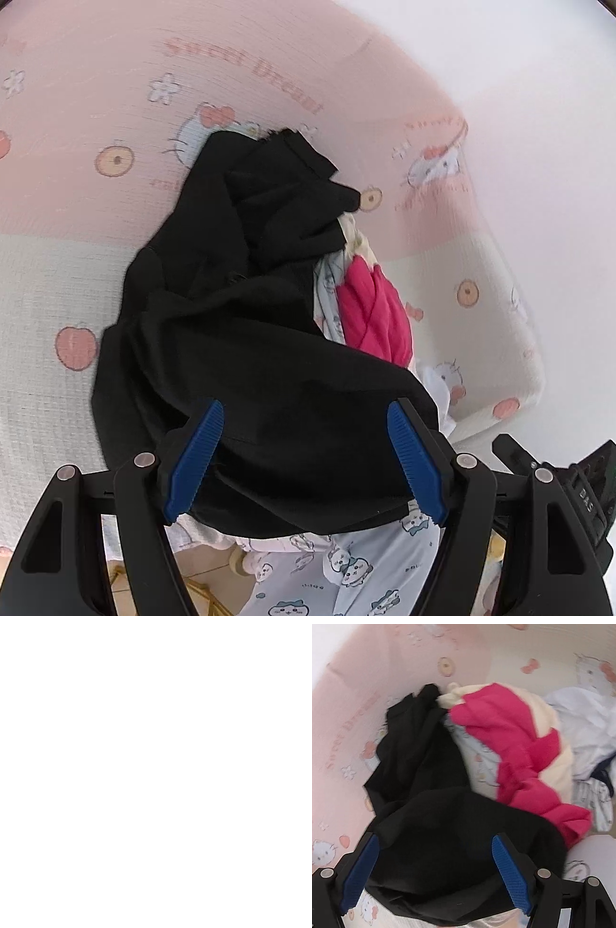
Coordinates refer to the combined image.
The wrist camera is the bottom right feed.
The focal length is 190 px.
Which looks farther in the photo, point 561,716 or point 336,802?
point 336,802

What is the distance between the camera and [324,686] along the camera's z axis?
438 millimetres

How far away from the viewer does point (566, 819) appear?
22.0 centimetres

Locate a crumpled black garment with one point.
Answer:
(437, 817)

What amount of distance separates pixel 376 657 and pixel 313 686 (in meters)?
0.245

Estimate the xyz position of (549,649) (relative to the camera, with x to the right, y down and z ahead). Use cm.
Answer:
(22.0, -30.3, 34.2)

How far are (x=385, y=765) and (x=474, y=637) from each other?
46.0 cm

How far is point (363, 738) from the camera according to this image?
56.8 cm

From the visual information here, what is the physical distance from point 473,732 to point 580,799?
257 mm

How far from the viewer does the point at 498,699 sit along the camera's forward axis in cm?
34.0

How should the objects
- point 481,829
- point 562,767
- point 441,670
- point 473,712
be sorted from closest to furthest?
point 481,829, point 562,767, point 473,712, point 441,670

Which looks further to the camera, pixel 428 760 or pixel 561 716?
pixel 428 760

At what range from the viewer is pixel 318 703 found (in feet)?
1.480

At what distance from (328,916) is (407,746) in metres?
0.412

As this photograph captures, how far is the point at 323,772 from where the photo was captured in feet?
1.779

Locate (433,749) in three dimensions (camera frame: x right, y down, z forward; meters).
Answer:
(-0.069, -0.060, 0.414)

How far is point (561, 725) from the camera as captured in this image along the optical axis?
0.270 metres

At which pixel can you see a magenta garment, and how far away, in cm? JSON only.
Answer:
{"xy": [516, 756], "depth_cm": 29.7}

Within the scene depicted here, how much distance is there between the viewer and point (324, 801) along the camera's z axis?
1.891 feet
